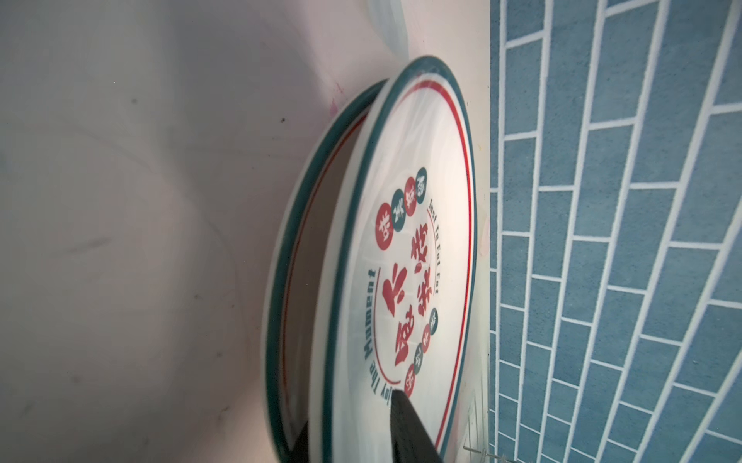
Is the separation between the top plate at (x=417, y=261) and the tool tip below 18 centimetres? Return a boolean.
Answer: true
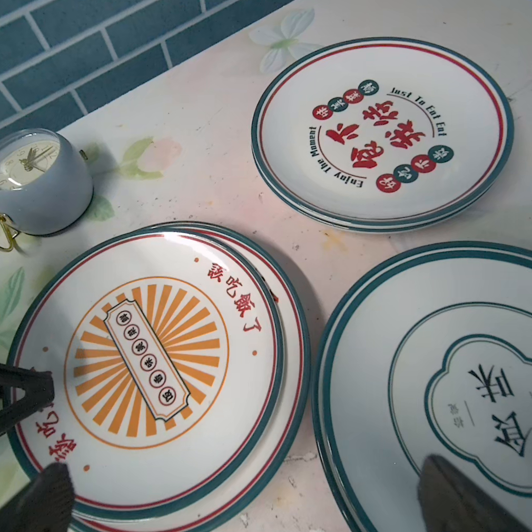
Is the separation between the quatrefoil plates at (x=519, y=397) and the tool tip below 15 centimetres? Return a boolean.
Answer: false
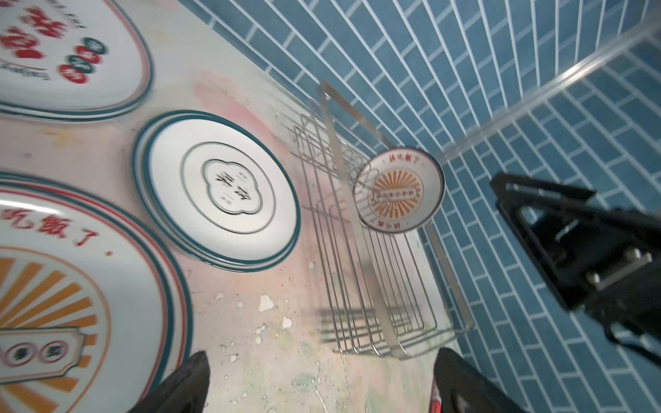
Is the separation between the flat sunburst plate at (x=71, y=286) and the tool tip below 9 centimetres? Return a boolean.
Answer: false
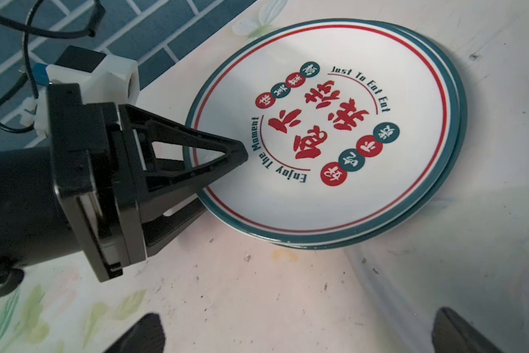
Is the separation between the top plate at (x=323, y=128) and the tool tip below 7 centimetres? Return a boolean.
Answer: false
